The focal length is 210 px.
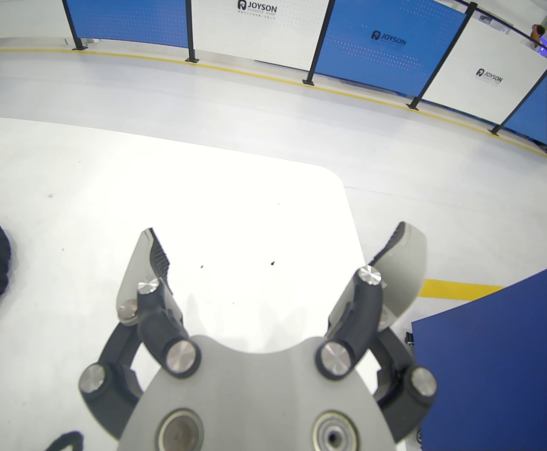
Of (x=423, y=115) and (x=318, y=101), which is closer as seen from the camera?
(x=318, y=101)

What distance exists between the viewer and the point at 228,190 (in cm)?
34.7

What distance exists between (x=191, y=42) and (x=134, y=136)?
263.7 centimetres

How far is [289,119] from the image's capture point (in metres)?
1.780

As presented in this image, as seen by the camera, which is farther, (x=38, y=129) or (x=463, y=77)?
(x=463, y=77)

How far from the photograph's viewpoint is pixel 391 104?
8.080ft

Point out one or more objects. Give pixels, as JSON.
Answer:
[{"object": "lock", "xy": [4, 257]}]

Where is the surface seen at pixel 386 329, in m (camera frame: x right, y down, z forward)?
(0.054, 0.046, 0.084)

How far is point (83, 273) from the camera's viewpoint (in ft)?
0.766

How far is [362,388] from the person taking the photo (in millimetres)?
52

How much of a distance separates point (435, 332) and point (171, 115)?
202.6cm

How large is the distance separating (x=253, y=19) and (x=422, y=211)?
2450 millimetres

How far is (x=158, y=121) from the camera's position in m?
1.499

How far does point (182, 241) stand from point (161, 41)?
9.902 ft

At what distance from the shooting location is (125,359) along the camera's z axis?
7.5 centimetres

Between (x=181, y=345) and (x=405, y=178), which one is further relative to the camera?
(x=405, y=178)

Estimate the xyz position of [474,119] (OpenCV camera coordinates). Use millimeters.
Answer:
(3072, -1476, 2604)

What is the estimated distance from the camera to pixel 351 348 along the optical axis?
6.4cm
